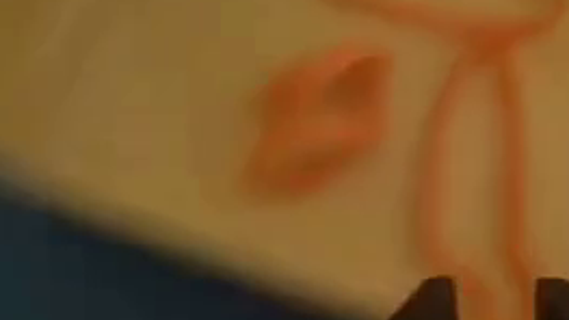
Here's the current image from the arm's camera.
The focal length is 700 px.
I'd like the distance from the camera to the spot at (308, 200). Answer in inches. Leave out the unit. -> 6.6
Need depth of the spot at (284, 217) from the camera. Answer in inches. Leave out the unit. -> 6.5
Tell me the distance from the camera to the spot at (513, 178). Answer in inches. Leave out the unit. -> 6.9
distance from camera to the spot at (407, 14)? Answer in inches. Leave out the unit. -> 7.3
Estimate, in the real 3D scene, the distance from the spot at (258, 210) to the spot at (407, 14). Answer in inches. Leave out the unit. -> 2.6
I want to know how far the spot at (258, 210) is from the camera. Answer in inches. Leave out the unit. -> 6.5
Tell me the distance from the camera to the spot at (561, 87). Answer in inches. Leave out the unit. -> 7.3
Give the depth of the spot at (184, 126) relative to the camera. Answer in inches. Leave out the unit. -> 6.6
